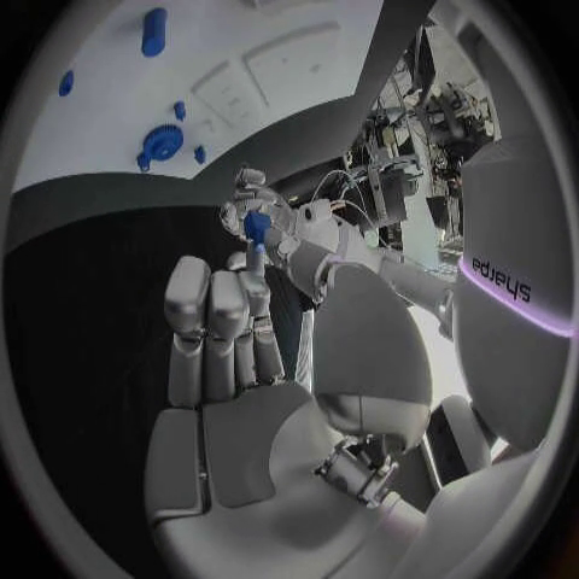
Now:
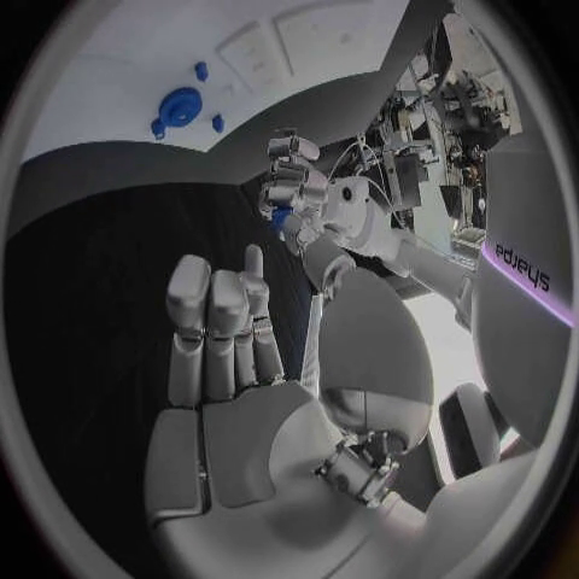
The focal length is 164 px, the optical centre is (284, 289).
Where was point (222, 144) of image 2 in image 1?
[205, 172]
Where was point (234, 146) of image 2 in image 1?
[218, 173]
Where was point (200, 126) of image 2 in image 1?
[183, 157]
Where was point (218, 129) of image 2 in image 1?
[200, 160]
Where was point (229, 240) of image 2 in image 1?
[218, 259]
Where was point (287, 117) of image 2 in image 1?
[267, 145]
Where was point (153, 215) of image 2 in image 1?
[143, 235]
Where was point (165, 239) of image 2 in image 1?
[155, 259]
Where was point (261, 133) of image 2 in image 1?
[243, 160]
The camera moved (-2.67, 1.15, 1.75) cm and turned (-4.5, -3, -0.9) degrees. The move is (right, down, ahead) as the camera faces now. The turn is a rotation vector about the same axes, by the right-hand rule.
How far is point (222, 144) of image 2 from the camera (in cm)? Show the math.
Match in image 1: (205, 172)
Lens distortion: too large to triangulate
Estimated depth ≈ 31.6 cm
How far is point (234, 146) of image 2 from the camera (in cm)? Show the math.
Match in image 1: (218, 173)
Lens distortion: too large to triangulate
Estimated depth ≈ 35.5 cm
